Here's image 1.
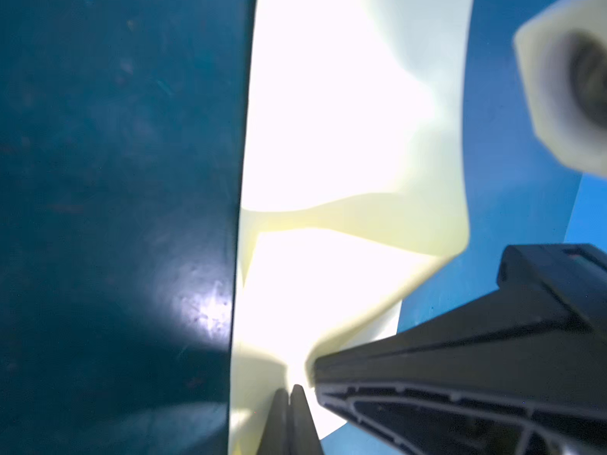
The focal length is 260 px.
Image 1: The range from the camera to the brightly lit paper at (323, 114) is 83 millimeters.
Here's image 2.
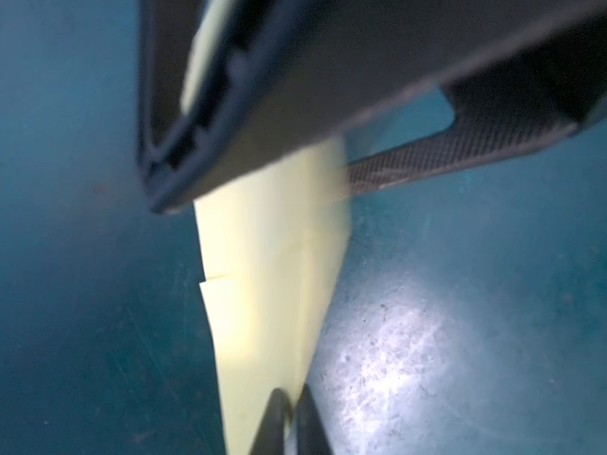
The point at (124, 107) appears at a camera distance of 136 millimeters.
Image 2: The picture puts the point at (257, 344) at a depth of 121 millimeters.
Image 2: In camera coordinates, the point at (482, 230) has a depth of 138 millimeters.
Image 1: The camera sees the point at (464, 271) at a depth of 189 millimeters.
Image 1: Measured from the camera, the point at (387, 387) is 85 millimeters away.
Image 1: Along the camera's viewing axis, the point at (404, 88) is 104 millimeters out.
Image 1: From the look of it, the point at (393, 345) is 87 millimeters from the camera.
